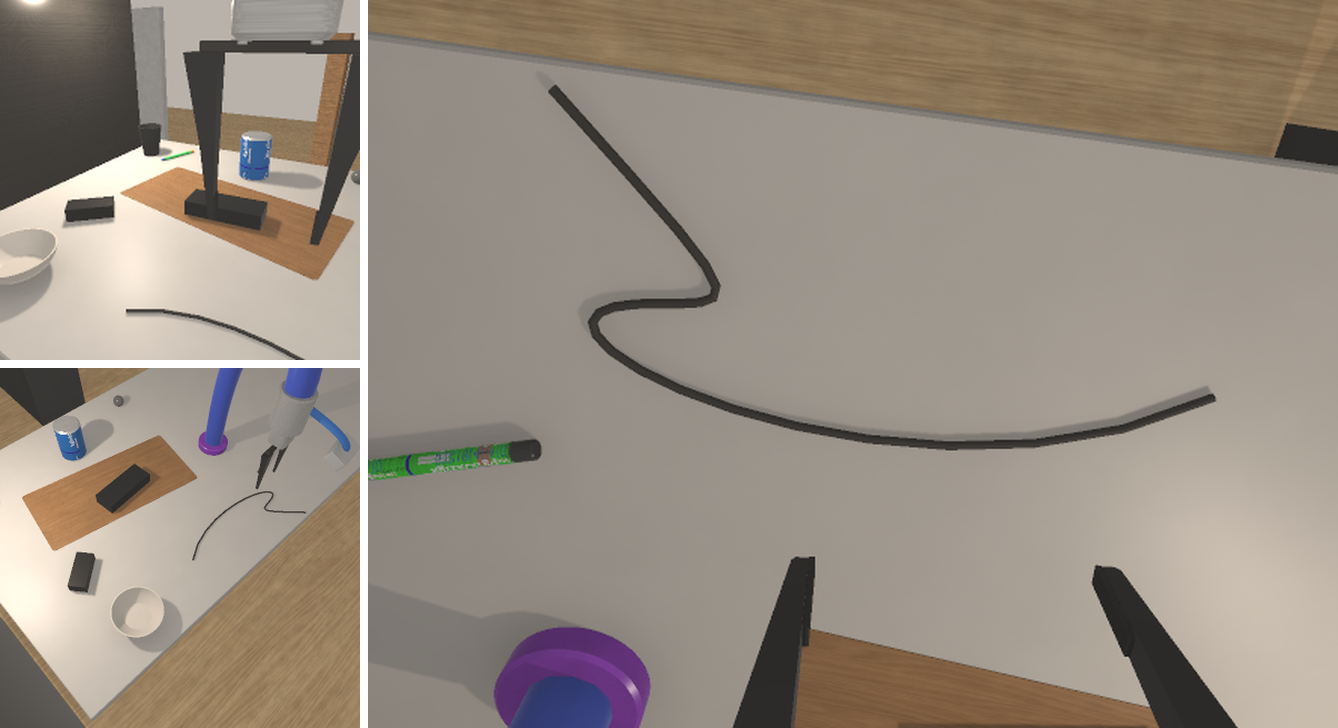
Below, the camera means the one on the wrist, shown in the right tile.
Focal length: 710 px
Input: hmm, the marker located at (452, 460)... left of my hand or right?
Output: left
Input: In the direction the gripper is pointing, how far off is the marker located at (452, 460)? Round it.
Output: around 8 inches
